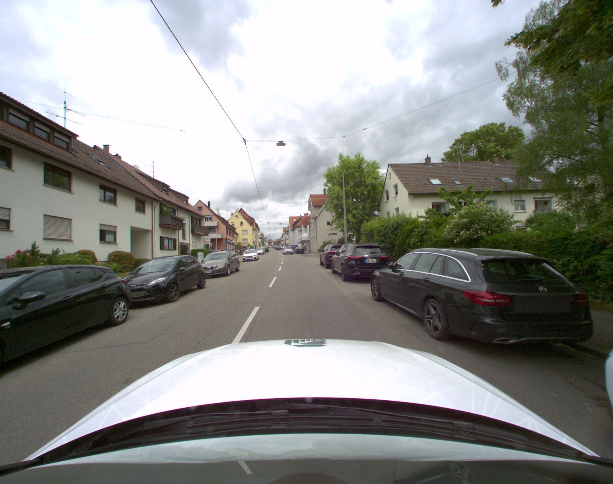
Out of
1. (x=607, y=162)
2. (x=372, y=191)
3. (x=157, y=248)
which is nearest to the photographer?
(x=607, y=162)

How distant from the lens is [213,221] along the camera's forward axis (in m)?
59.5

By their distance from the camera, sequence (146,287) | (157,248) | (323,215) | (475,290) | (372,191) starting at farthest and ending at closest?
1. (323,215)
2. (372,191)
3. (157,248)
4. (146,287)
5. (475,290)

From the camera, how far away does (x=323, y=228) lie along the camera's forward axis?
5110 cm

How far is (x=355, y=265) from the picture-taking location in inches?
398

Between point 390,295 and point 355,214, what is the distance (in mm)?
28678

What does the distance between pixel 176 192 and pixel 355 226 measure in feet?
75.6

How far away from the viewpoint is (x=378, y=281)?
695cm

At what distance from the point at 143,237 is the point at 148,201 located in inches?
128

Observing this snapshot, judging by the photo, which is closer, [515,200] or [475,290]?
[475,290]

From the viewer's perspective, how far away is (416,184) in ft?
91.6

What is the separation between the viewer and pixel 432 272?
4424 mm

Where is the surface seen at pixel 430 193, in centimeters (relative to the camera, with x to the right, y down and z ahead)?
(1302, -501, 2705)

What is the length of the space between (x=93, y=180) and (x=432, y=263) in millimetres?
20177

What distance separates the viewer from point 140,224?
832 inches

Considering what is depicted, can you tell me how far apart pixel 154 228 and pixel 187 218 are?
7658mm

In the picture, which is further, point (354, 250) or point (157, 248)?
point (157, 248)

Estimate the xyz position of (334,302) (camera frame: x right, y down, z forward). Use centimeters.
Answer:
(74, 154, 664)

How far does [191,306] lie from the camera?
6.80m

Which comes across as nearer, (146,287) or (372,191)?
(146,287)

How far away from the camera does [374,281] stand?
7.15m

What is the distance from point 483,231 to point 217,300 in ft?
29.3

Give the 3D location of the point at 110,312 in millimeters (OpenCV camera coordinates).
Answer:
(-4229, 1501, 5443)
